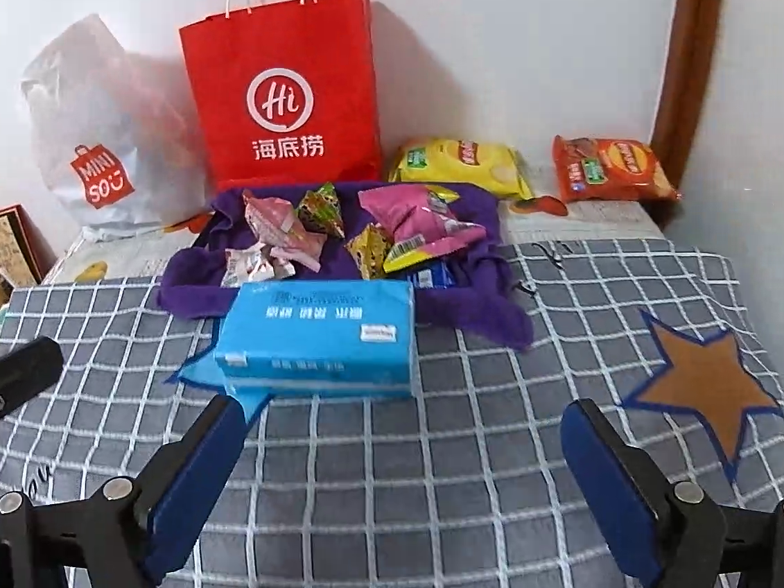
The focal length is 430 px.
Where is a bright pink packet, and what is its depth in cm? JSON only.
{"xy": [412, 211], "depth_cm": 40.1}
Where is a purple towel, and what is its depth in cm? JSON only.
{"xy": [477, 305], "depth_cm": 37.5}
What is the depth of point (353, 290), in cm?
34.5
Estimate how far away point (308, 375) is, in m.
0.316
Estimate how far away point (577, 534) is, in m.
0.235
